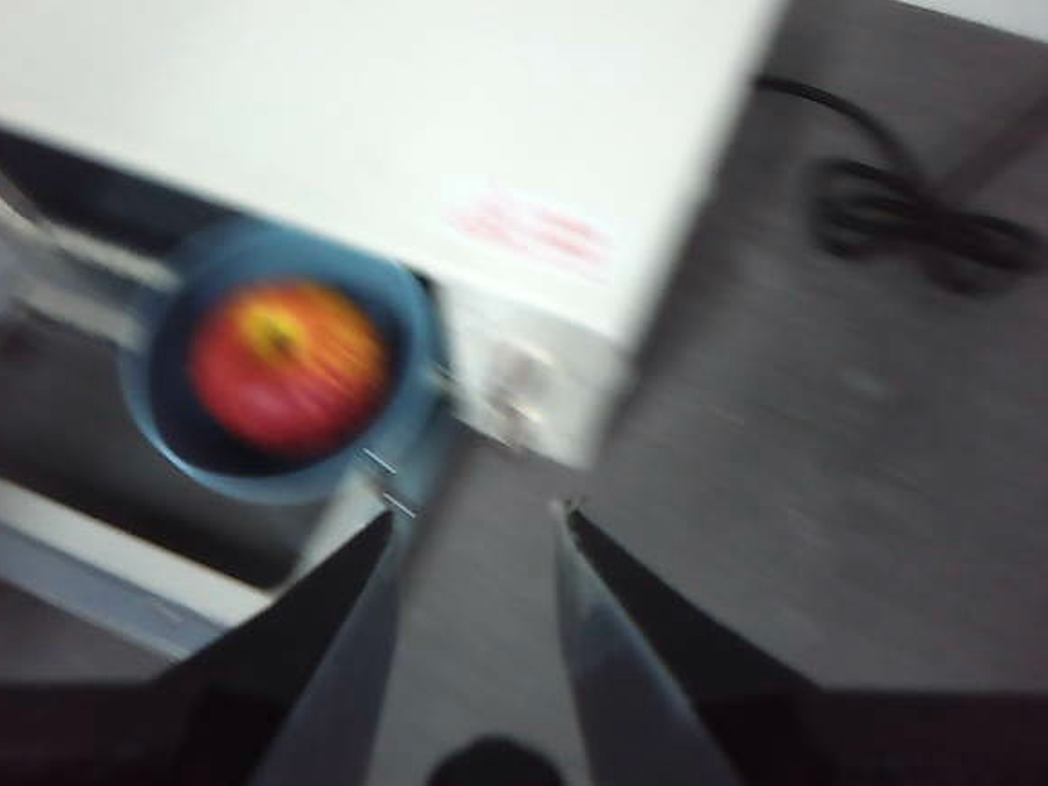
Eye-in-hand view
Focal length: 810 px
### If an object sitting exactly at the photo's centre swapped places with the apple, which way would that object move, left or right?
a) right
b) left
b

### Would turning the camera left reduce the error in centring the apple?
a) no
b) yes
b

